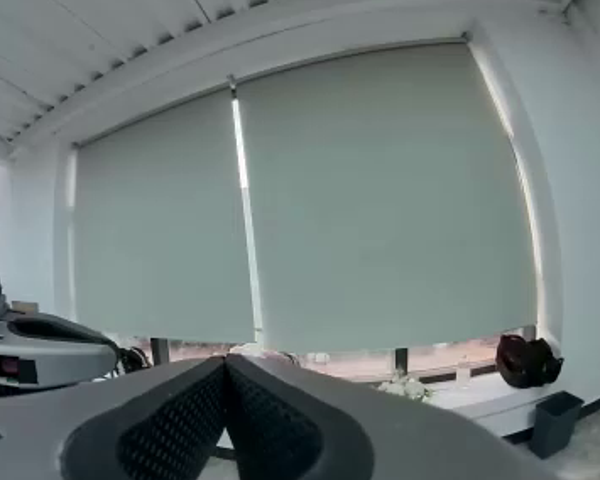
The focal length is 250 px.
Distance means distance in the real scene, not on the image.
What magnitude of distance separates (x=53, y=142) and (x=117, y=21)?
149.8 centimetres

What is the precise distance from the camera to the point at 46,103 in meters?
1.507

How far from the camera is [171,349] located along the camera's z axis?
184.1 centimetres

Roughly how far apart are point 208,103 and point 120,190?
1.044 metres

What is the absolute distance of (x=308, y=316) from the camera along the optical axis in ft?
5.070

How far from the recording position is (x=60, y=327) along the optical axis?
156 mm

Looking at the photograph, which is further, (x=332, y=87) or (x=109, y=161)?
(x=109, y=161)

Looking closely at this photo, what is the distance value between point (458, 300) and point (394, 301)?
1.264 feet

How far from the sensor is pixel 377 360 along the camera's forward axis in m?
1.775

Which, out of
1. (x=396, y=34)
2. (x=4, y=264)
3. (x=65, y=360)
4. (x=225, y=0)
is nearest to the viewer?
(x=65, y=360)

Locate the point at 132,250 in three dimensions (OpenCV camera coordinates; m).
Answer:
(-1.296, 0.099, 1.717)

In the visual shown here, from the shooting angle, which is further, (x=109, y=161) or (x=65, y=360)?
(x=109, y=161)

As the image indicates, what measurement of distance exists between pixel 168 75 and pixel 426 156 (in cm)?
190.3

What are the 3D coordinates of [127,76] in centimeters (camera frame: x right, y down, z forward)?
(-129.5, -132.7, 149.5)

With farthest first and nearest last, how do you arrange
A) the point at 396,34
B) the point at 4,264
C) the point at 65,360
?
the point at 4,264 → the point at 396,34 → the point at 65,360

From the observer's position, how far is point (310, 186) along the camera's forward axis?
1.591 metres

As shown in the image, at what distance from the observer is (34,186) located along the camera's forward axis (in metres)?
1.689

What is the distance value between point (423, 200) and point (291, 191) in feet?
2.588

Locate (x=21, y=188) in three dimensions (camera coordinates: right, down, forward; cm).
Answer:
(-304.0, -57.2, 172.9)

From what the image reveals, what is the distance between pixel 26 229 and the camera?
1664 mm

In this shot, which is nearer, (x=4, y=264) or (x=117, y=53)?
(x=117, y=53)

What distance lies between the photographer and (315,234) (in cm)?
157.2

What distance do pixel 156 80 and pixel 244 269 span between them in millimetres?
1629
